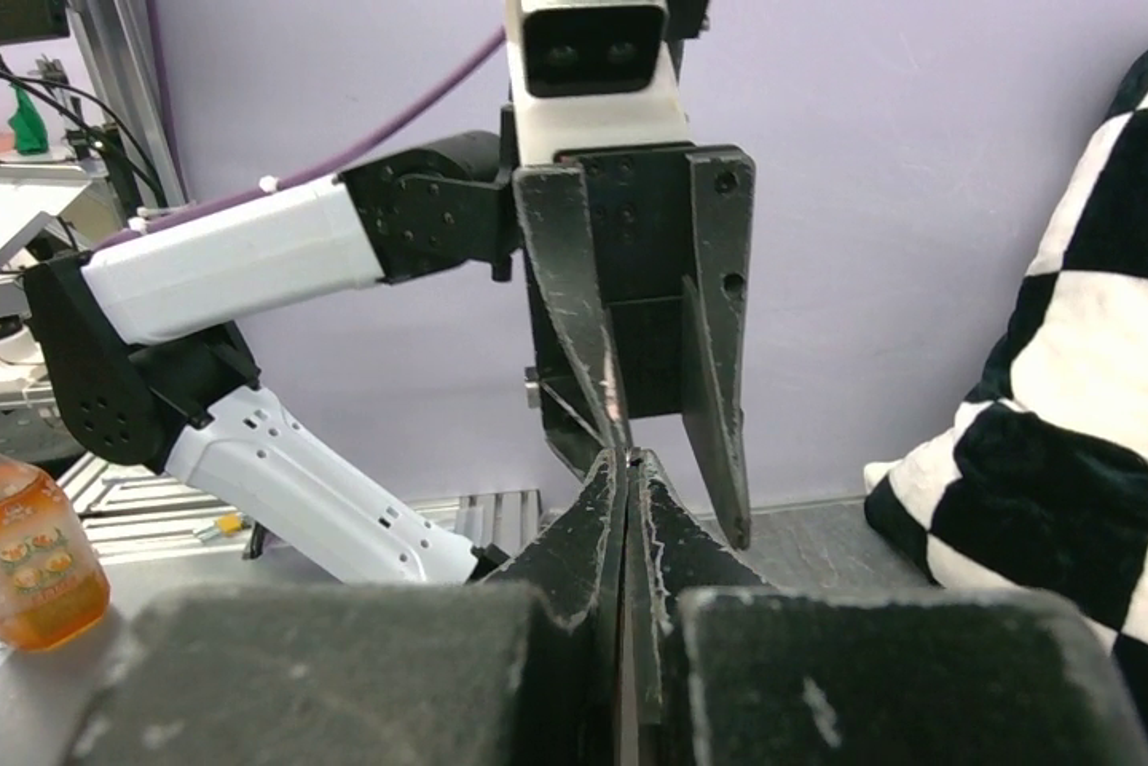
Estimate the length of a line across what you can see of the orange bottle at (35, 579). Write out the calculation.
True size ≈ 16.1 cm
Edge pixels: (35, 466), (35, 650)
Apparent size = 650 - 466 = 184 px
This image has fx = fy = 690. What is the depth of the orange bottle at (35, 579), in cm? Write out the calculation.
Distance from the camera = focal length · true size / apparent size = 690 · 16.1 / 184 = 60.4 cm
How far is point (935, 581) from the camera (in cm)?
63.0
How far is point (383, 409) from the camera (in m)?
0.74
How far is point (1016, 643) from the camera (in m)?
0.03
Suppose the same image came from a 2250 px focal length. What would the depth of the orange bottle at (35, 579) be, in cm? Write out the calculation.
Distance from the camera = focal length · true size / apparent size = 2250 · 16.1 / 184 = 196.9 cm
